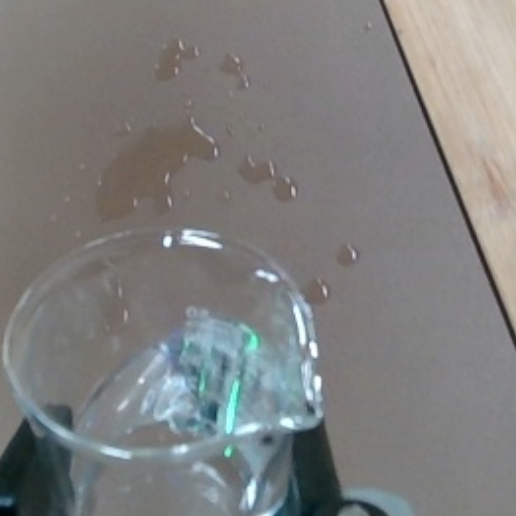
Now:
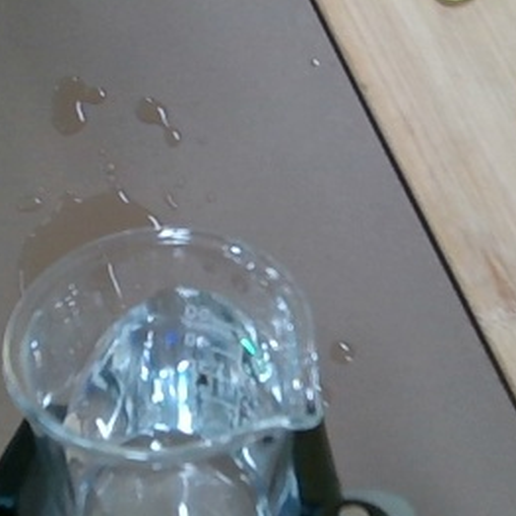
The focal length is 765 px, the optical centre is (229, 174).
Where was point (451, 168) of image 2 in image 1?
[464, 92]
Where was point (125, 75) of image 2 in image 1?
[217, 39]
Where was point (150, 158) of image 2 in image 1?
[222, 97]
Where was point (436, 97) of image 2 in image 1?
[459, 38]
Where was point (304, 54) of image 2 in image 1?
[361, 22]
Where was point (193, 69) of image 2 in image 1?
[271, 34]
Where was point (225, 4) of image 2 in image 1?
out of view
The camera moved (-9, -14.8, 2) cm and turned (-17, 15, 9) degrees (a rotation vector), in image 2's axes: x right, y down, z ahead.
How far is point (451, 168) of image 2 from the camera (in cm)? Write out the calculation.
Same point in image 1: (464, 92)
Lens distortion: small
With the camera's turn undone = (464, 92) rotated by (17, -15, -9) degrees = (232, -166)
Disparity in y = -166 - 168 = -334 px
Pixels from centre = -166 - 174 = -340 px
Depth = (focal length * move down - pixels from centre * move ahead) / disparity = (765 * (-14.8) - (-340) * 2) / (-334) = (-11322 - (-680)) / (-334) = -10642 / (-334) = 31.9 cm
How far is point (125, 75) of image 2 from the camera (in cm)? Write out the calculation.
Same point in image 1: (217, 39)
Lens distortion: small
With the camera's turn undone = (217, 39) rotated by (17, -15, -9) degrees = (-47, -207)
Disparity in y = -207 - 75 = -282 px
Pixels from centre = -207 - 174 = -381 px
Depth = (focal length * move down - pixels from centre * move ahead) / disparity = (765 * (-14.8) - (-381) * 2) / (-282) = (-11322 - (-762)) / (-282) = -10560 / (-282) = 37.4 cm
